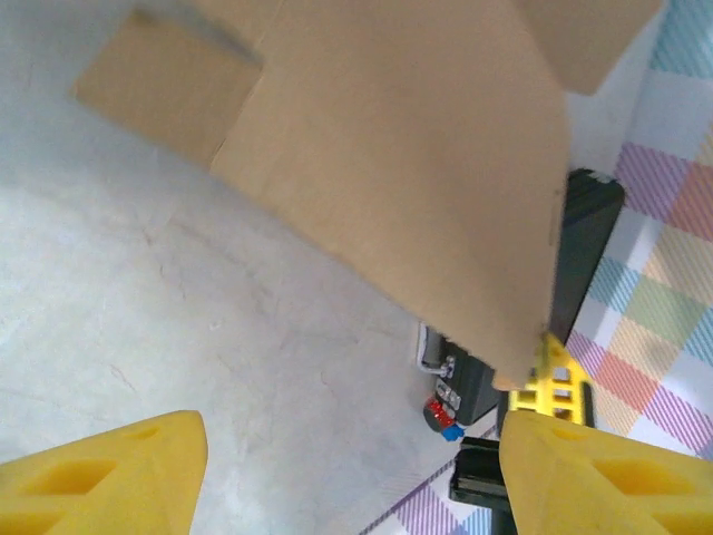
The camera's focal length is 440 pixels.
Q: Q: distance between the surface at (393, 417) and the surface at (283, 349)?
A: approximately 10.3 inches
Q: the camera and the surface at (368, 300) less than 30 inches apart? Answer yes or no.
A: yes
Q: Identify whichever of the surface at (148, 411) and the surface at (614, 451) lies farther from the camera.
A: the surface at (148, 411)
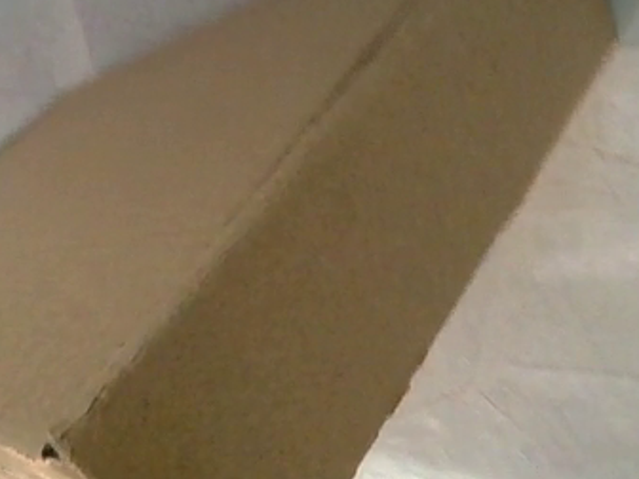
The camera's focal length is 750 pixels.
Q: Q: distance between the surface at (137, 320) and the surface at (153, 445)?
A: approximately 0.7 inches
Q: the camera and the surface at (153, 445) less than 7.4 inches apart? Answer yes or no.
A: yes
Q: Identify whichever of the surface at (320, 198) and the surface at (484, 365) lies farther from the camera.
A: the surface at (484, 365)
